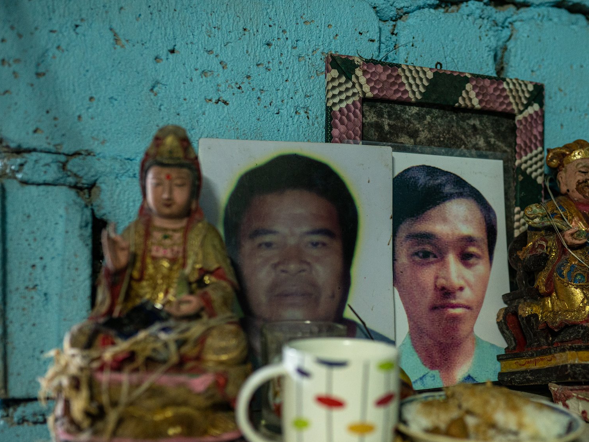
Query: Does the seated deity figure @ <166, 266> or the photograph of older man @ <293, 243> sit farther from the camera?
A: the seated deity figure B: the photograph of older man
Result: B: the photograph of older man
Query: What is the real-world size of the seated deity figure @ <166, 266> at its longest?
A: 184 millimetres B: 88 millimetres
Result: A: 184 millimetres
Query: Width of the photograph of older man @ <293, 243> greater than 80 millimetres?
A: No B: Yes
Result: B: Yes
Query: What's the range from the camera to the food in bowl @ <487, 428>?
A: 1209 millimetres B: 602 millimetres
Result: B: 602 millimetres
